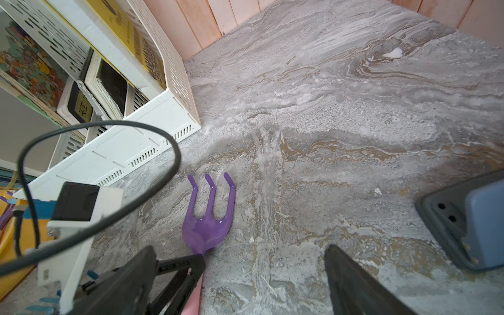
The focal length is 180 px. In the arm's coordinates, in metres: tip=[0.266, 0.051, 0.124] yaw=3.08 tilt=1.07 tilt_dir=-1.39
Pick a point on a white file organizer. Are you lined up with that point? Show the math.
White file organizer: at (125, 147)
Spot straight below the gripper: (286, 264)
Error right in the picture ~ -0.247 m
Error up in the picture ~ 0.165 m
Picture right, in the arm's axes = (cos(yaw), sin(yaw)) = (cos(3.08), sin(3.08)) = (-0.998, 0.062)
Picture up, in the arm's axes = (-sin(yaw), cos(yaw)) = (-0.062, -0.998)
Move = error right * picture right + error up * picture up = -0.247 * (-0.998, 0.062) + 0.165 * (-0.062, -0.998) = (0.236, -0.180) m
Target = tip + move = (0.266, 0.051) + (0.236, -0.180) = (0.502, -0.129) m
Distance to move = sqrt(0.236**2 + (-0.180)**2) = 0.297 m
Lined up (within 0.02 m)? 0.297 >= 0.02, so no
